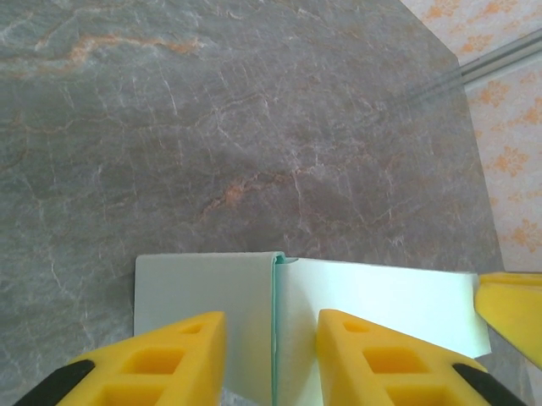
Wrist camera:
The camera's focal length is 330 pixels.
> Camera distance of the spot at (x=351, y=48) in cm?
36.6 centimetres
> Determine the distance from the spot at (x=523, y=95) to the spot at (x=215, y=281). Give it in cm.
74.5 centimetres
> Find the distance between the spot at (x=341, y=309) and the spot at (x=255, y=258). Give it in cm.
3.5 centimetres
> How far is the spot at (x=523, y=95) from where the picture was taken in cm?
61.9 centimetres
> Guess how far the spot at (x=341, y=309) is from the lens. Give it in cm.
11.2 centimetres
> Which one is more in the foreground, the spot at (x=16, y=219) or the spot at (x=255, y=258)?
the spot at (x=255, y=258)
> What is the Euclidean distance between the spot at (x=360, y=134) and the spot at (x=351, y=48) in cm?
10.4 centimetres
